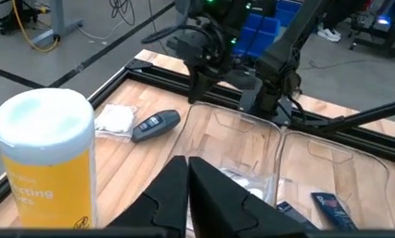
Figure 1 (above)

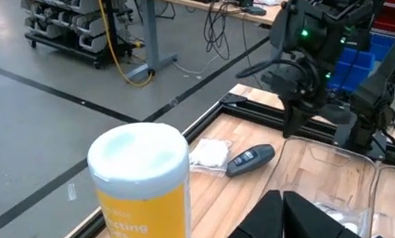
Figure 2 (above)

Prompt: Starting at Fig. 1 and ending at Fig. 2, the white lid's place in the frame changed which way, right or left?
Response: right

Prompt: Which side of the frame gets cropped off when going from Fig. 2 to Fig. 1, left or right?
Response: left

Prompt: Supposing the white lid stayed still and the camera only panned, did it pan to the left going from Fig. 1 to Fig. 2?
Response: yes

